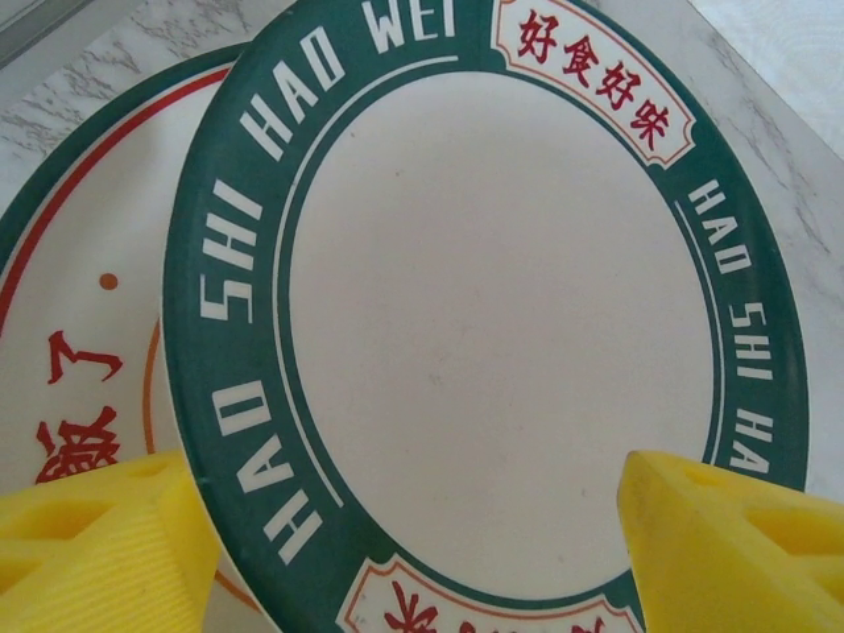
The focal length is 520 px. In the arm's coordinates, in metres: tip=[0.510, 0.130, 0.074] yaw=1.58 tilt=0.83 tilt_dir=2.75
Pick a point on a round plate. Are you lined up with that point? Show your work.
Round plate: at (517, 164)
Going straight down, the gripper lands at: (344, 460)
Error right in the picture ≈ 0.042 m
Error up in the picture ≈ 0.088 m
Picture right, in the arm's axes = (cos(yaw), sin(yaw)) = (cos(1.58), sin(1.58)) = (-0.009, 1.000)
Picture up, in the arm's axes = (-sin(yaw), cos(yaw)) = (-1.000, -0.009)
Move = error right · picture right + error up · picture up = 0.042 · (-0.009, 1.000) + 0.088 · (-1.000, -0.009) = (-0.088, 0.041) m
Target = tip + move = (0.510, 0.130) + (-0.088, 0.041) = (0.422, 0.171) m
Distance to move = √((-0.088)² + 0.041²) = 0.097 m
Lined up (within 0.02 m)? 0.097 ≥ 0.02, so no
